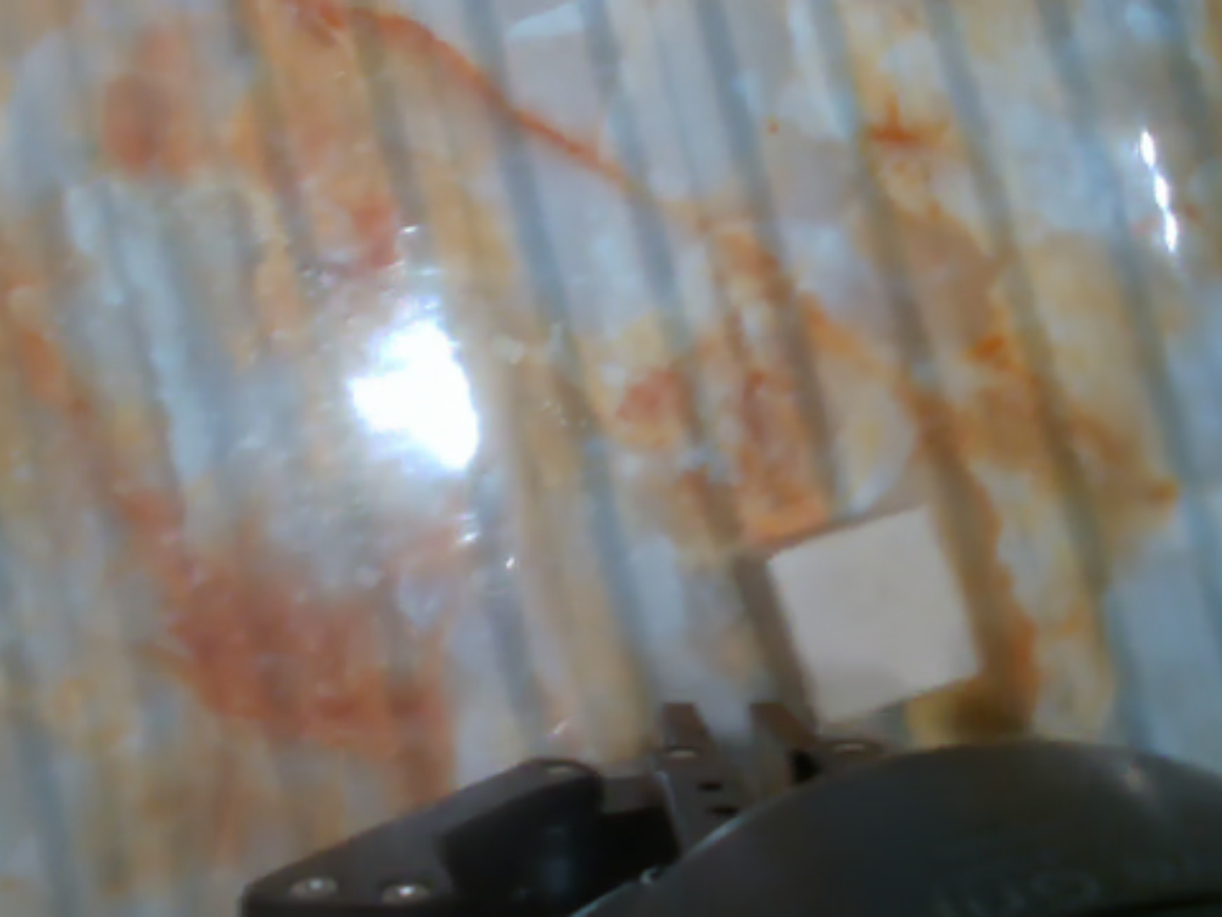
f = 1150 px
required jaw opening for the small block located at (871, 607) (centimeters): 5.8
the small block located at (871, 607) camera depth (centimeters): 38.5
